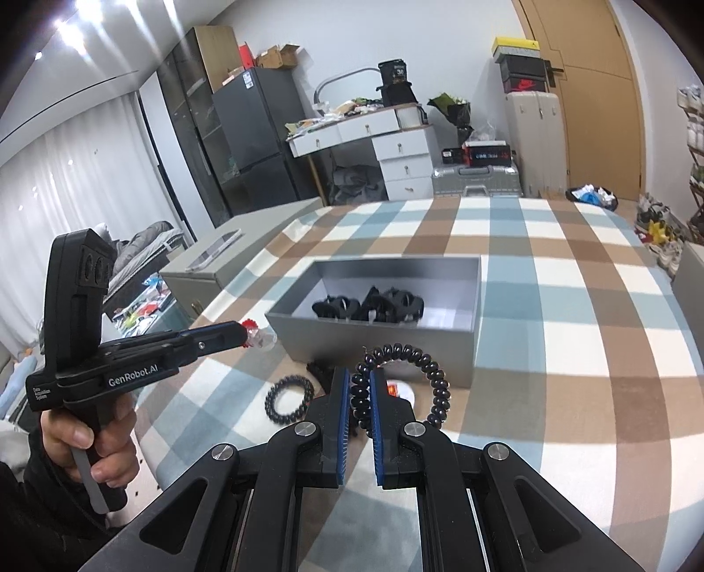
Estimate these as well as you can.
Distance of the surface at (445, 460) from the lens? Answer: I'd estimate 6.1cm.
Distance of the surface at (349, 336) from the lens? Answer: I'd estimate 21.0cm.
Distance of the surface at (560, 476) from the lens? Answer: I'd estimate 11.5cm.
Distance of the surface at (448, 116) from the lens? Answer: I'd estimate 139.4cm.
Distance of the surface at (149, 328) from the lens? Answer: I'd estimate 68.2cm.
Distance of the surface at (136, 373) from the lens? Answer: I'd estimate 10.5cm.
